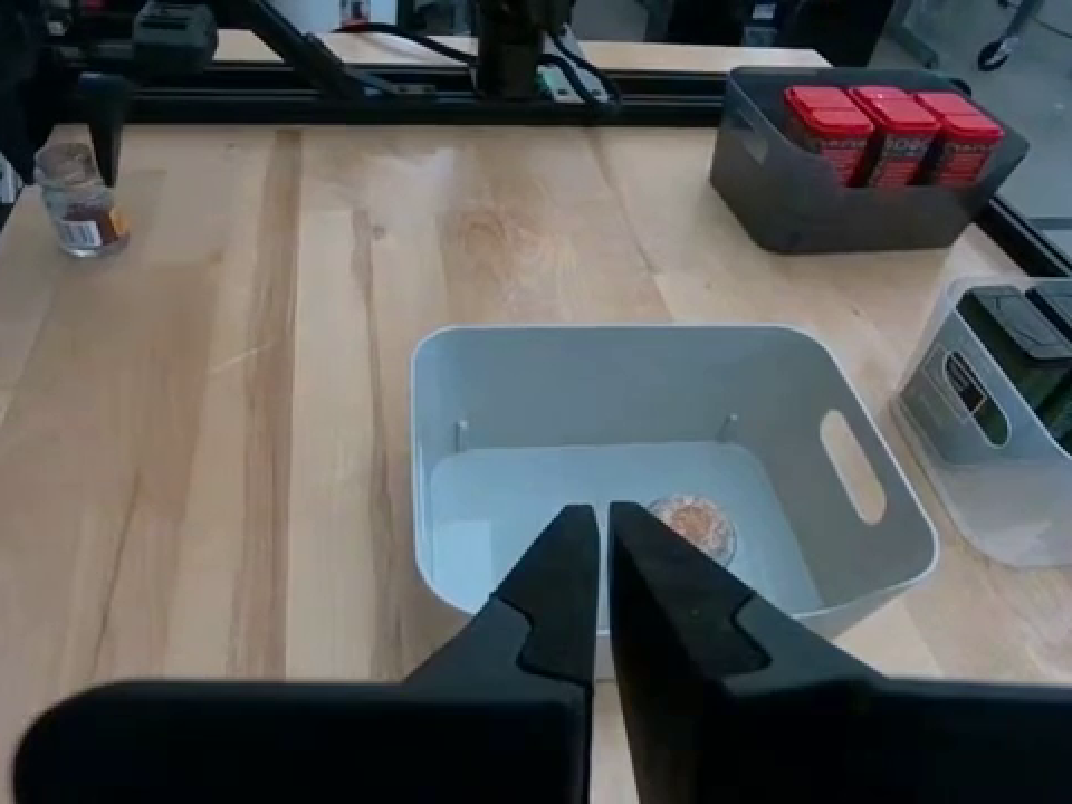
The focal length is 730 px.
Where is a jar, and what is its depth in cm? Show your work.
Location: (85, 215)
Opposite edges: (47, 211), (110, 188)
Span in pixels = √((110 − 47)² + (211 − 188)²) = 67 px
Physical span ≈ 3.7 cm
Distance = focal length × physical span ÷ span in pixels = 730 × 3.7 ÷ 67 = 40.3 cm
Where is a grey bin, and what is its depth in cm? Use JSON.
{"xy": [566, 414], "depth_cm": 37.3}
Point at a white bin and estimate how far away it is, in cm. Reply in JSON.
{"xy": [1044, 512], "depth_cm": 33.3}
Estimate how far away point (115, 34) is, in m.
0.379
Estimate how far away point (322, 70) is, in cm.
56.3
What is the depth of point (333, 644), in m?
0.300
